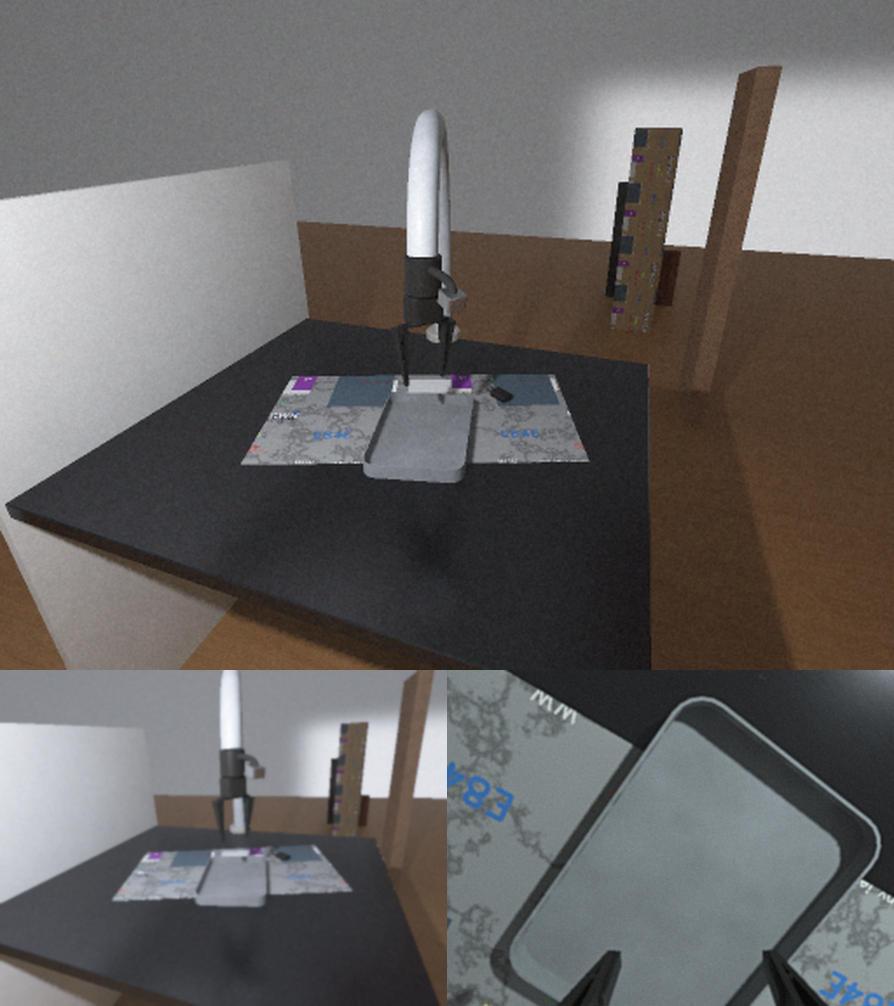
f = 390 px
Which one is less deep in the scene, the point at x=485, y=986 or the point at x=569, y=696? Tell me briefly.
The point at x=569, y=696, I think.

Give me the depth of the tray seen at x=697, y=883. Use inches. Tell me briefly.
About 11.7 inches from the camera.

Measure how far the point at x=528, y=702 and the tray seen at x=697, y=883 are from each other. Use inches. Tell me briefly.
Roughly 6.9 inches in a straight line.

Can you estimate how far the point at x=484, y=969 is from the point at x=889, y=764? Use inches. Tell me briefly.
Looks like 13.7 inches.

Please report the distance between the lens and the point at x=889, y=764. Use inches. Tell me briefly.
Roughly 10.9 inches.

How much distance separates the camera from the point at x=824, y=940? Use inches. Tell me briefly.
Maybe 12.0 inches.

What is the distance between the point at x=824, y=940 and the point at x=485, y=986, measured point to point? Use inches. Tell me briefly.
Somewhere around 10.8 inches.

